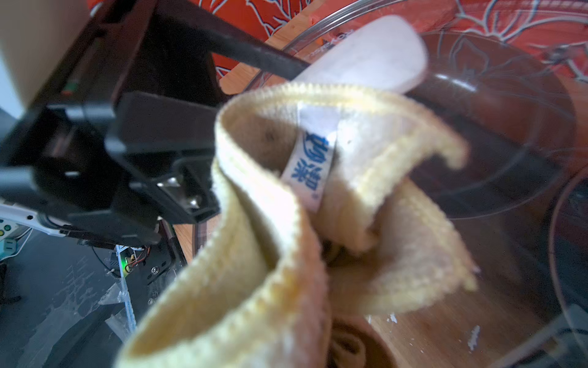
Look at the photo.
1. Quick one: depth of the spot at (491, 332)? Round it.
10 in
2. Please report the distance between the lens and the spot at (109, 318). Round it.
16 in
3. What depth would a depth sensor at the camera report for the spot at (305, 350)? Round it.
2 in
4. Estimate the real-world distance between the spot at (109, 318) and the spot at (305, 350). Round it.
21 in
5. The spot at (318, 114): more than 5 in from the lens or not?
No
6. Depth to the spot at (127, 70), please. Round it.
3 in
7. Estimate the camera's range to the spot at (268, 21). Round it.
26 in
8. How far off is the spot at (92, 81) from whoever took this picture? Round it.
3 in
